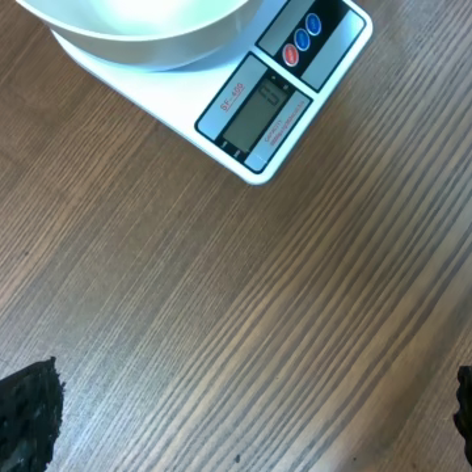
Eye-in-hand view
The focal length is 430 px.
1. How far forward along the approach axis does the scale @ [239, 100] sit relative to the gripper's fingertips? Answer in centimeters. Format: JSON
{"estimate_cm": 22.8}
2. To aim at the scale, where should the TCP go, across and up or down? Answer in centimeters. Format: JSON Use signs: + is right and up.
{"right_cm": -1.9, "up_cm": 2.9}
